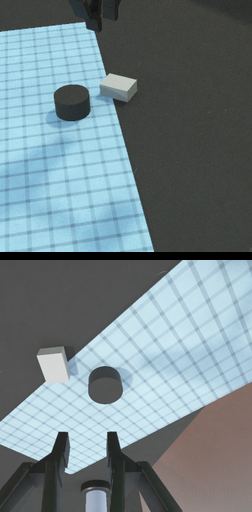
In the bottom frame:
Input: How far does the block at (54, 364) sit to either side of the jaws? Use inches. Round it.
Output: 2 in to the left
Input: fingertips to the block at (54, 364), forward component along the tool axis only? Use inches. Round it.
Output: 5 in
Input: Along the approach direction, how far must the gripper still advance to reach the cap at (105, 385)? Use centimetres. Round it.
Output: 12 cm
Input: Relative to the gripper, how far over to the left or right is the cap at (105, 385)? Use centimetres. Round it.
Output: 2 cm to the right
